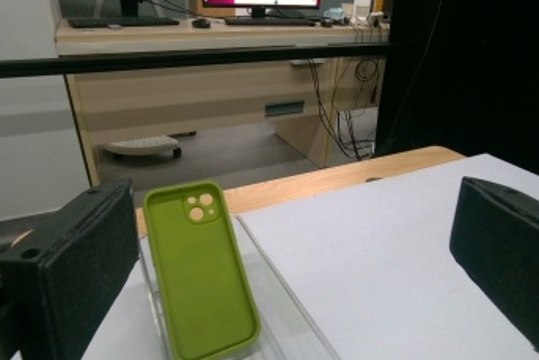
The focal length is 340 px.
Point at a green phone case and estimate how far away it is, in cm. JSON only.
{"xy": [212, 324], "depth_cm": 29.0}
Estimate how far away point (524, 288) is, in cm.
7.1
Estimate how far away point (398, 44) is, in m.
1.347
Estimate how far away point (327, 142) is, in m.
1.851
